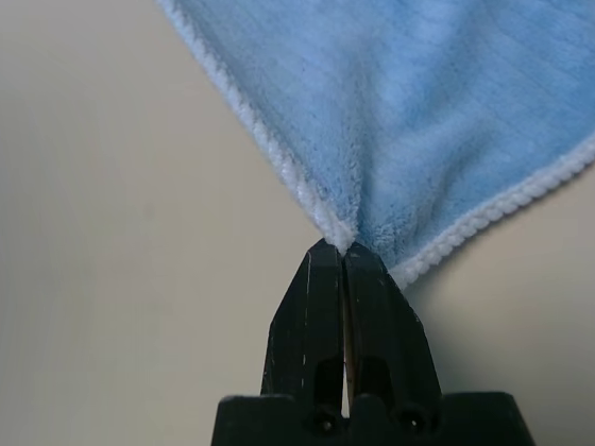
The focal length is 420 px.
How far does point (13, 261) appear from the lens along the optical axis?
18.8 cm

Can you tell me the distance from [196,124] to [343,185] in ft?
0.302

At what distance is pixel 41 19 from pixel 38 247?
0.475ft

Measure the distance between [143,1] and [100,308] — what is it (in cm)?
17.6

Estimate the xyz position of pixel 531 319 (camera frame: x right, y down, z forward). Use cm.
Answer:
(8.9, 3.6, 15.8)

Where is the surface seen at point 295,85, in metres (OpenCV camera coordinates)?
(-0.001, -0.056, 0.170)

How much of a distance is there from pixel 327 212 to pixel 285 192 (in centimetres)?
5.3

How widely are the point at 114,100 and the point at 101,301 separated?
0.105m

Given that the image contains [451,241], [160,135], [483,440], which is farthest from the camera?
[160,135]

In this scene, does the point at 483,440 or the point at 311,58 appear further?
the point at 311,58

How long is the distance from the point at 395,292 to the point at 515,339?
87mm

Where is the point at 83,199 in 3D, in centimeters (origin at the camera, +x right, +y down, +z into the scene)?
(-10.1, -1.1, 19.6)

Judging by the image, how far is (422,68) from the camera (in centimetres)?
16.6

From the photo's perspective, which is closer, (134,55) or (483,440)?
(483,440)

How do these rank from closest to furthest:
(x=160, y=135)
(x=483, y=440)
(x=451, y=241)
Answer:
(x=483, y=440) → (x=451, y=241) → (x=160, y=135)

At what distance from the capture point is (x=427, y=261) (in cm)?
14.6

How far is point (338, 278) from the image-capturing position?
0.104m

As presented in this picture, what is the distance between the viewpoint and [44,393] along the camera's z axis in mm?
166

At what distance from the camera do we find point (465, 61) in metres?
0.167

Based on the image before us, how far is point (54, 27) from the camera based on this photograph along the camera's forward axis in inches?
9.37

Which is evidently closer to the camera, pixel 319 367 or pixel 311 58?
pixel 319 367

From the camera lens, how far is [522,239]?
0.168 metres

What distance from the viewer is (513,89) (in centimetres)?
16.5
